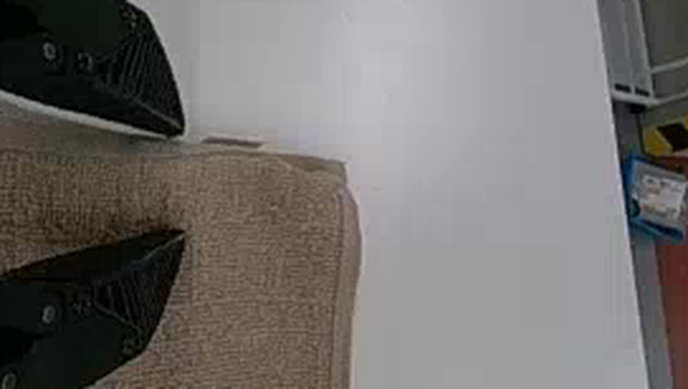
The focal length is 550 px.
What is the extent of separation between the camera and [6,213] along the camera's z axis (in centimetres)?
17.4

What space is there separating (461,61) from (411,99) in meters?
0.046

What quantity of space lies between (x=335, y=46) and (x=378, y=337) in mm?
140

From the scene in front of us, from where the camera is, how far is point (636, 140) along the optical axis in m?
1.876

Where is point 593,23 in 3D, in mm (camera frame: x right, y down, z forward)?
(177, -121, 376)

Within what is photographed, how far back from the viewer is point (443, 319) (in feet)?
0.914

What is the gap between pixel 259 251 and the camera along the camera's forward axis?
220 millimetres

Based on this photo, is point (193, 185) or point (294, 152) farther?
point (294, 152)

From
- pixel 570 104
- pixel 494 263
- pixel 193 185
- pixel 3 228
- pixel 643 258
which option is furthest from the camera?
pixel 643 258

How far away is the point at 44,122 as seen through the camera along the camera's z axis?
0.631 feet

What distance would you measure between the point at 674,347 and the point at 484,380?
77.46 inches

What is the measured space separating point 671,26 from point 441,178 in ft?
6.303

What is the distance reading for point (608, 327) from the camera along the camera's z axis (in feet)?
1.132

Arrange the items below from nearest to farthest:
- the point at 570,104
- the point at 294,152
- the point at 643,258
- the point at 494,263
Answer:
the point at 294,152 < the point at 494,263 < the point at 570,104 < the point at 643,258

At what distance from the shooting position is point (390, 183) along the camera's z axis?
0.888ft

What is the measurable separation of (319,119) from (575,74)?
20.2 centimetres

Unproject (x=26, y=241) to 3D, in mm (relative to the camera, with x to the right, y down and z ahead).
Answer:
(-100, 15, 177)

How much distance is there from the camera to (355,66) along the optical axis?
0.268 meters

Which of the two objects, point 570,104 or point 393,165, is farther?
point 570,104

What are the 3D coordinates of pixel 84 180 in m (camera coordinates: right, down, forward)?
(-0.086, -0.005, 0.187)

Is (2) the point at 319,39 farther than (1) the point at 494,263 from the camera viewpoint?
No

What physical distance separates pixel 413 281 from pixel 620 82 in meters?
1.745

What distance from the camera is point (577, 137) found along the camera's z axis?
0.351m
